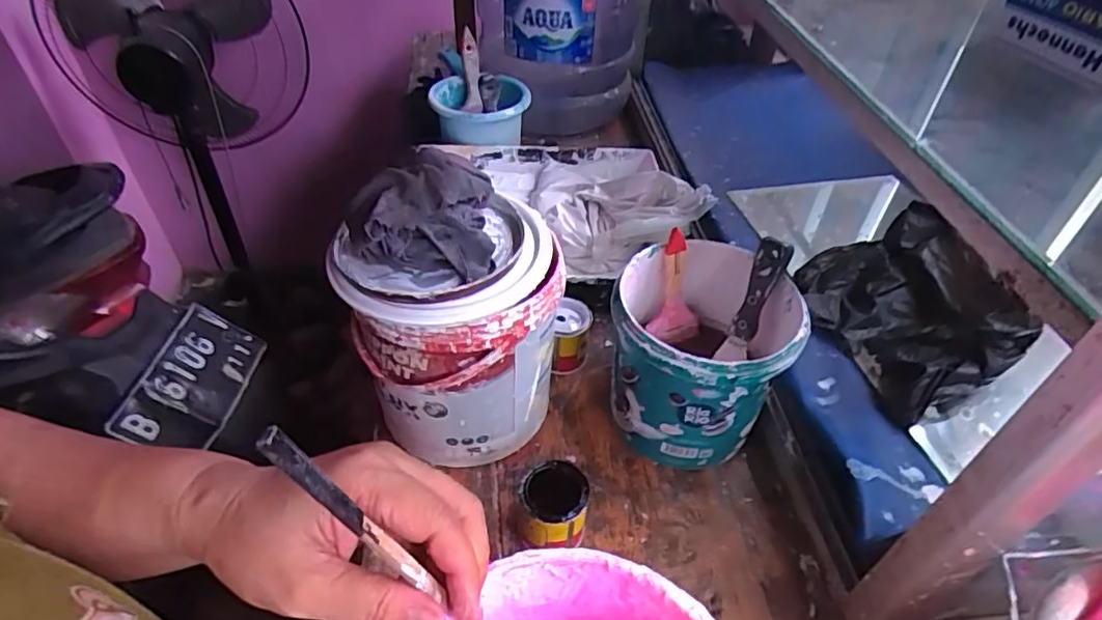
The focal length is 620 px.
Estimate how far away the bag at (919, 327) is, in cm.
66.4
